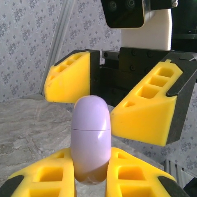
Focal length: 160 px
Along the camera's viewing axis, the closed lilac oval plastic case located at (91, 135) is seven centimetres out.
The spot at pixel (135, 169) sits seven centimetres from the camera.
The depth of the spot at pixel (61, 113) is seventy-eight centimetres.
